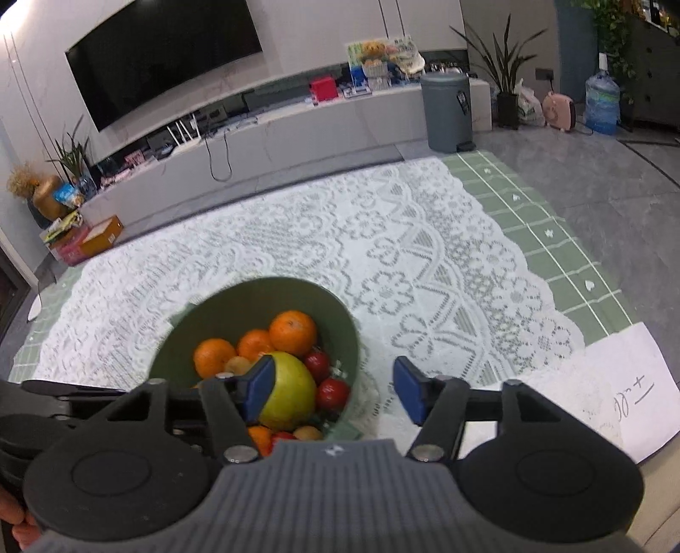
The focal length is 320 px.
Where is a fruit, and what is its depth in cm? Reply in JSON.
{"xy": [291, 329], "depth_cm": 28.6}
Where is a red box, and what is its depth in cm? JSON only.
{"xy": [324, 89], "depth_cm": 154.2}
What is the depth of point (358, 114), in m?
1.542
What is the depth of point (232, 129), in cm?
160.5
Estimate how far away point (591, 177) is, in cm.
111.7
